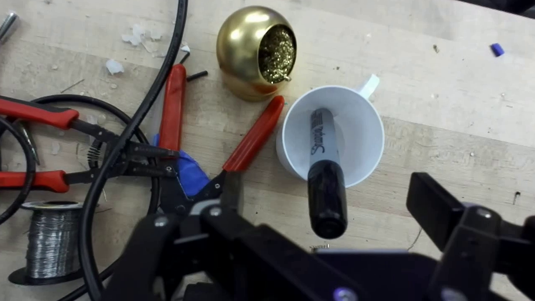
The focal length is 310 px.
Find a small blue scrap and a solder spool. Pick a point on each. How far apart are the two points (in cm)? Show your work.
Small blue scrap: at (496, 48), depth ~ 31.5 cm
Solder spool: at (52, 264), depth ~ 23.2 cm
Offset in the image plane ~ 44.0 cm
Depth offset = 31.5 - 23.2 = 8.3 cm
Distance = sqrt(offset in the image plane**2 + depth offset**2) = sqrt(44.0**2 + 8.3**2) = 44.8 cm
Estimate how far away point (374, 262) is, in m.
0.092
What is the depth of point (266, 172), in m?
0.290
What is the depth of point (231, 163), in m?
0.276
